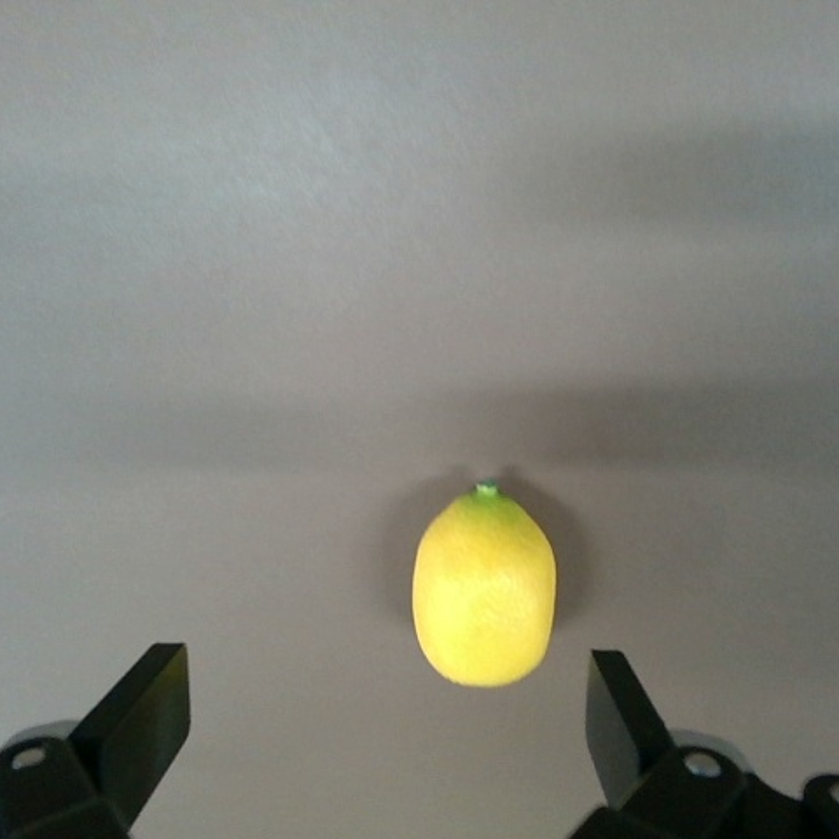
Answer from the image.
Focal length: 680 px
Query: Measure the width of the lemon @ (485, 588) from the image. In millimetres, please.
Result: About 61 millimetres.
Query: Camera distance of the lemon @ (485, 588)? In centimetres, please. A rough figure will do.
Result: About 27 centimetres.
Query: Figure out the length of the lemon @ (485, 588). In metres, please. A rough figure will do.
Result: About 0.09 metres.
